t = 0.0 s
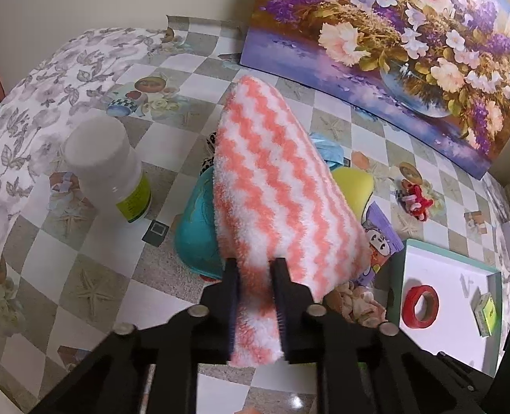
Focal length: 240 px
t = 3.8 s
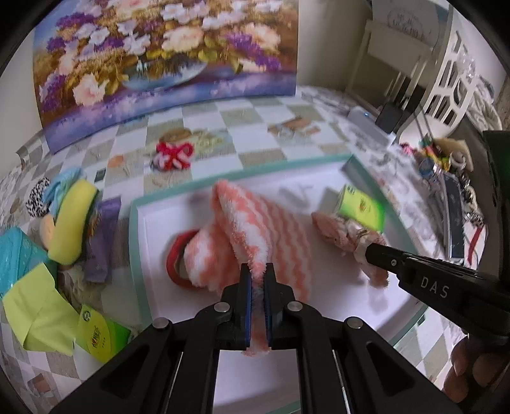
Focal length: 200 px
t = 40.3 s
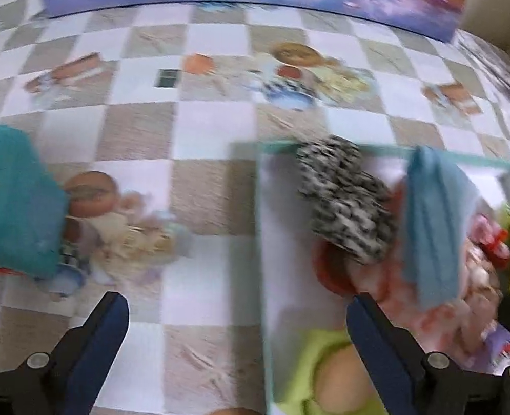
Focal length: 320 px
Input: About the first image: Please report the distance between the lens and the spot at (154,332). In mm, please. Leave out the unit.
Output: 70
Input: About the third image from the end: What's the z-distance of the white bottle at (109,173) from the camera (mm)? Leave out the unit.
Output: 145
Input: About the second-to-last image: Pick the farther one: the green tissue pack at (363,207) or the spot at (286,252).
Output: green tissue pack at (363,207)
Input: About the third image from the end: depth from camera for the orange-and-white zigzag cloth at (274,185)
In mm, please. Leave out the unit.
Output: 133
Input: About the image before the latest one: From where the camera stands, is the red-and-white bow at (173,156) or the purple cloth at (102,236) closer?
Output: purple cloth
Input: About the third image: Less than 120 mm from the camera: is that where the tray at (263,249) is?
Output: No
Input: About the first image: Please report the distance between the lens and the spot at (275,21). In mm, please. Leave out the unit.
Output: 297
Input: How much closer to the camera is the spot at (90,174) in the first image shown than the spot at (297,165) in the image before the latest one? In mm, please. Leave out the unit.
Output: 96
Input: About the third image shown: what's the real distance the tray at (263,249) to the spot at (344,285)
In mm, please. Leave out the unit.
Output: 61
